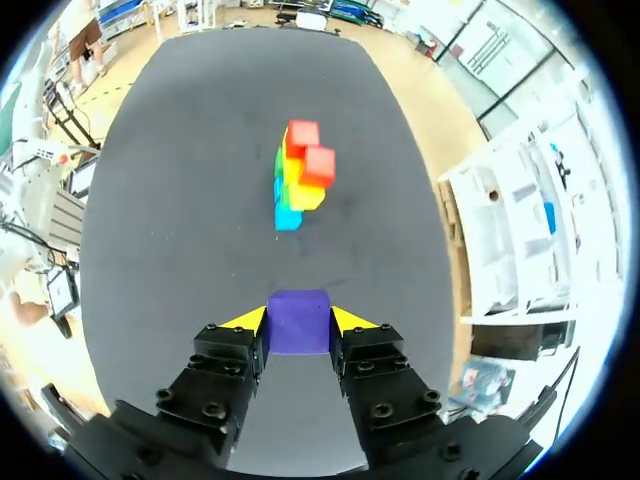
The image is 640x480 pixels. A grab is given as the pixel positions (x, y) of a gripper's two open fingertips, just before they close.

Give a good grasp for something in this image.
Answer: [[269, 156], [339, 176]]

